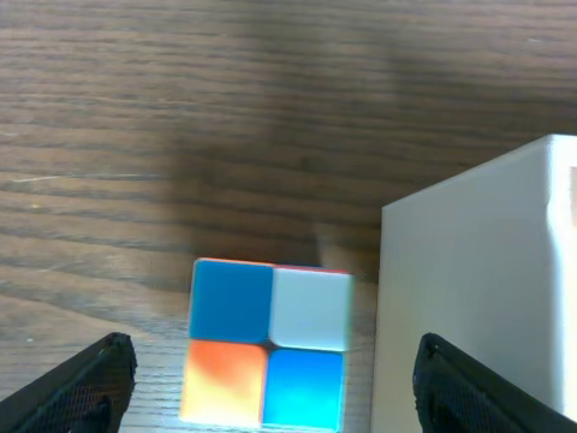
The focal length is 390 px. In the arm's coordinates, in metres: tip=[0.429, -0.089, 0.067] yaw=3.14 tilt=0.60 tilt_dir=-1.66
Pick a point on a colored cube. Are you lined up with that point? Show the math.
Colored cube: at (225, 368)
Spot straight below the gripper: (258, 338)
Gap right in the picture ≈ -0.010 m
Gap up in the picture ≈ -0.009 m
Picture right, in the arm's axes = (cos(yaw), sin(yaw)) = (cos(3.14), sin(3.14)) = (-1.000, 0.002)
Picture up, in the arm's axes = (-sin(yaw), cos(yaw)) = (-0.002, -1.000)
Move = gap right × picture right + gap up × picture up = -0.010 × (-1.000, 0.002) + (-0.009) × (-0.002, -1.000) = (0.010, 0.009) m
New position = tip + move = (0.429, -0.089) + (0.010, 0.009) = (0.439, -0.080) m
Distance to move = √(0.010² + 0.009²) = 0.013 m
Lined up (within 0.02 m)? 0.013 < 0.02, so yes
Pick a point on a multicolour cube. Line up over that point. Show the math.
Multicolour cube: at (268, 308)
Spot straight below the gripper: (258, 338)
Gap right in the picture ≈ 0.003 m
Gap up in the picture ≈ 0.009 m
Picture right, in the arm's axes = (cos(yaw), sin(yaw)) = (cos(3.14), sin(3.14)) = (-1.000, 0.002)
Picture up, in the arm's axes = (-sin(yaw), cos(yaw)) = (-0.002, -1.000)
Move = gap right × picture right + gap up × picture up = 0.003 × (-1.000, 0.002) + 0.009 × (-0.002, -1.000) = (-0.003, -0.009) m
New position = tip + move = (0.429, -0.089) + (-0.003, -0.009) = (0.426, -0.098) m
Distance to move = √((-0.003)² + (-0.009)²) = 0.009 m
Lined up to begin with (within 0.02 m)? 0.009 < 0.02, so yes
